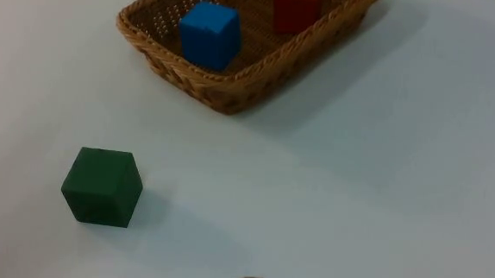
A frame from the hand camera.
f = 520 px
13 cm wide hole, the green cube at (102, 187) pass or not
Yes.
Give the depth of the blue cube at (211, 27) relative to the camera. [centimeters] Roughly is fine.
56 cm.
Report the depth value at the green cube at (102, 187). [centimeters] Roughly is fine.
45 cm.
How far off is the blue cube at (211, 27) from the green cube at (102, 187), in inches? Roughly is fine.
9 in.
